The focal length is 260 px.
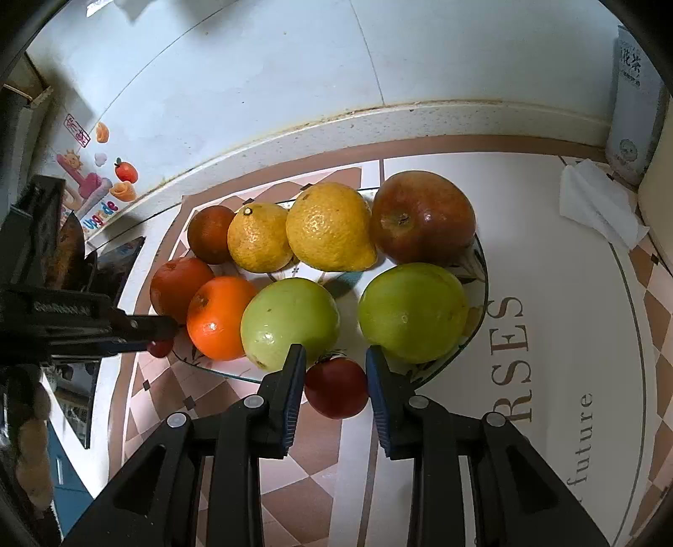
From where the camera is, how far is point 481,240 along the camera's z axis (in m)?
0.180

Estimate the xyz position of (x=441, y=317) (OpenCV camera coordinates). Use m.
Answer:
(0.049, 0.014, 0.110)

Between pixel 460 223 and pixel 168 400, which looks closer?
pixel 460 223

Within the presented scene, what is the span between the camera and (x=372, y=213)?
0.498 feet

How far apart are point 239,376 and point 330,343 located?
0.229 feet

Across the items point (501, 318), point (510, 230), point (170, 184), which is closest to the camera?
point (501, 318)

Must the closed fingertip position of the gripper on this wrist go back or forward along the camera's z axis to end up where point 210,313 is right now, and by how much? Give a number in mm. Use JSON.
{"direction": "forward", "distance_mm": 27}

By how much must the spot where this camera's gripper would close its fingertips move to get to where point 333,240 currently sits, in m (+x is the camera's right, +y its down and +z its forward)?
(-0.002, -0.064, 0.026)

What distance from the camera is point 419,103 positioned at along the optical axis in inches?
9.04

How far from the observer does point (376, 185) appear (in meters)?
0.244

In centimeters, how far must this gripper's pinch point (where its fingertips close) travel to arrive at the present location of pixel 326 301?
3.3

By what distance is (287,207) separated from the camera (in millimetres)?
269

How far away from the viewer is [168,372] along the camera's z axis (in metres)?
0.217

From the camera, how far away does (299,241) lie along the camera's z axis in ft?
0.547

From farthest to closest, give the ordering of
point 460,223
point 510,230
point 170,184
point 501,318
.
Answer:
point 170,184 > point 510,230 > point 501,318 > point 460,223

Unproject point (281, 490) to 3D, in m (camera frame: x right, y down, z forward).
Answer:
(-0.037, 0.143, 0.137)

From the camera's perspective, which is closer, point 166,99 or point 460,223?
point 460,223

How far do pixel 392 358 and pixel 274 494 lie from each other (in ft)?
0.435

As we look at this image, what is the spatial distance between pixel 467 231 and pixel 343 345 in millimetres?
106

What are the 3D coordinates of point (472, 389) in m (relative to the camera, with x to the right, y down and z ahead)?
(0.085, 0.064, 0.135)

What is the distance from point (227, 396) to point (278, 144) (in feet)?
0.954

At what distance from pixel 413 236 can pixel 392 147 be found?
0.632 ft

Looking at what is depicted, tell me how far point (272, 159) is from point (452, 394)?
33.2 centimetres

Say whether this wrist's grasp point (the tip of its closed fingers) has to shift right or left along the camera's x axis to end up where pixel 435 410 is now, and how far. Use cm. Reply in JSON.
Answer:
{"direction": "right", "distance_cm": 3.0}

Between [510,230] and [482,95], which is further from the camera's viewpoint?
[482,95]

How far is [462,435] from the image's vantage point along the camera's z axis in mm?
62

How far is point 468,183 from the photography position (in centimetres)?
21.0
